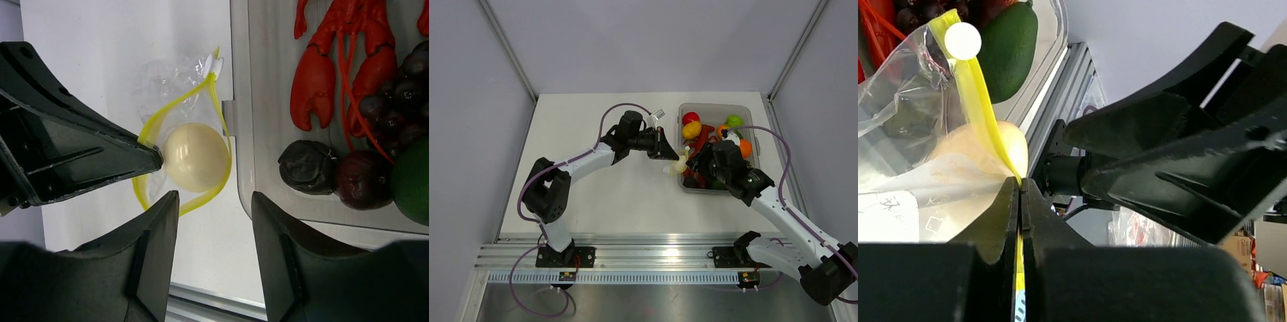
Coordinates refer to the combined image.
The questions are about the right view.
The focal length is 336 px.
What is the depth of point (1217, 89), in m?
0.206
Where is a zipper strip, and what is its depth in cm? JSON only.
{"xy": [978, 97], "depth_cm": 13.6}
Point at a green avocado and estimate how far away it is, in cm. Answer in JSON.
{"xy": [1013, 46], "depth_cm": 29.4}
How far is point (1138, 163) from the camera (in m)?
0.156
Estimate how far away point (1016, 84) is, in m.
0.310
